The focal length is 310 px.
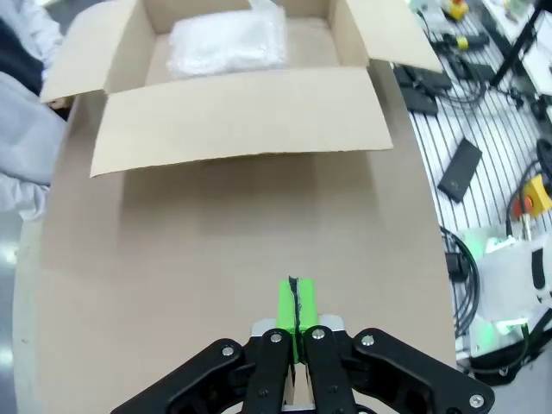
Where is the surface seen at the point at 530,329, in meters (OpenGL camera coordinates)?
(0.463, -0.201, -0.416)

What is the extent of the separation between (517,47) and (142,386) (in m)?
0.86

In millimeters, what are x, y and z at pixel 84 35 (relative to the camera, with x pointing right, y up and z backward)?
(-322, 305, -379)

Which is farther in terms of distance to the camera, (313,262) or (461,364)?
(461,364)

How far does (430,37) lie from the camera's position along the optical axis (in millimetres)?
690

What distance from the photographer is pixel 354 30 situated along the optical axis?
0.40m

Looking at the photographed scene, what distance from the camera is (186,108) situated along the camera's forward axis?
33.1 centimetres

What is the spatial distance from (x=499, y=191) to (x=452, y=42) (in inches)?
16.77

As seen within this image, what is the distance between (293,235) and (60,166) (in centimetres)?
40.1

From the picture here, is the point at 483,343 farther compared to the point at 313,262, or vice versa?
the point at 483,343

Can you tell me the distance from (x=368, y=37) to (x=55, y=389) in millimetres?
667

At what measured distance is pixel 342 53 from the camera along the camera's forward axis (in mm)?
465

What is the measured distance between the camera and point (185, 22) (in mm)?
433

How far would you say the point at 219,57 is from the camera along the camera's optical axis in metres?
0.41

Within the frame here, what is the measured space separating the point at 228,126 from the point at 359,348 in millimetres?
278

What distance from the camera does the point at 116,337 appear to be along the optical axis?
0.35 m

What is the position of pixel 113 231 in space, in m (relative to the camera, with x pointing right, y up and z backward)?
(-0.232, -0.016, -0.393)

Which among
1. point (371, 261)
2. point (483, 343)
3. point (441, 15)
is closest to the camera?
point (371, 261)

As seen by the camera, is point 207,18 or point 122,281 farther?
point 207,18

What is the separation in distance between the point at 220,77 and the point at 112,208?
23.6 centimetres

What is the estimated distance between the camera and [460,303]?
470mm

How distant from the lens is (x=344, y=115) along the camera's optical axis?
32.5 cm

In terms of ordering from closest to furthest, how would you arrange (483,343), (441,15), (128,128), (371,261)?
(128,128) → (371,261) → (483,343) → (441,15)
